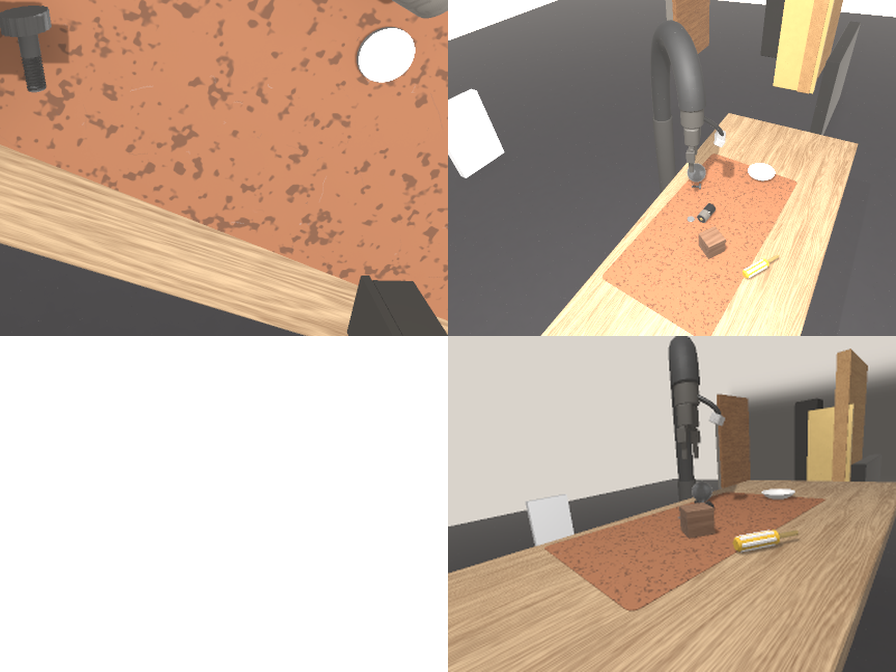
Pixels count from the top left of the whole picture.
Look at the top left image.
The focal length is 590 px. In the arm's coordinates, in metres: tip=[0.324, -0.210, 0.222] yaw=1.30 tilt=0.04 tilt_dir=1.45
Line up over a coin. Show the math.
Coin: pixel (385, 54)
Where the gripper would land: (118, 57)
Error right in the picture ≈ 0.110 m
Error up in the picture ≈ 0.005 m
Picture right, in the arm's axes = (cos(yaw), sin(yaw)) = (cos(1.30), sin(1.30)) = (0.267, 0.964)
Picture up, in the arm's axes = (-sin(yaw), cos(yaw)) = (-0.964, 0.267)
Move = error right · picture right + error up · picture up = 0.110 · (0.267, 0.964) + 0.005 · (-0.964, 0.267) = (0.025, 0.107) m
Goal = tip + move = (0.324, -0.210) + (0.025, 0.107) = (0.349, -0.103) m
Length of the move = √(0.025² + 0.107²) = 0.110 m
Lined up before moving (within 0.02 m)? 0.110 ≥ 0.02, so no
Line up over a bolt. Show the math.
Bolt: pixel (27, 33)
Where the gripper would land: (118, 57)
Error right in the picture ≈ -0.034 m
Error up in the picture ≈ 0.014 m
Picture right, in the arm's axes = (cos(yaw), sin(yaw)) = (cos(1.30), sin(1.30)) = (0.267, 0.964)
Picture up, in the arm's axes = (-sin(yaw), cos(yaw)) = (-0.964, 0.267)
Move = error right · picture right + error up · picture up = -0.034 · (0.267, 0.964) + 0.014 · (-0.964, 0.267) = (-0.023, -0.029) m
Goal = tip + move = (0.324, -0.210) + (-0.023, -0.029) = (0.301, -0.239) m
Length of the move = √((-0.023)² + (-0.029)²) = 0.037 m
Lined up before moving (within 0.02 m)? 0.037 ≥ 0.02, so no
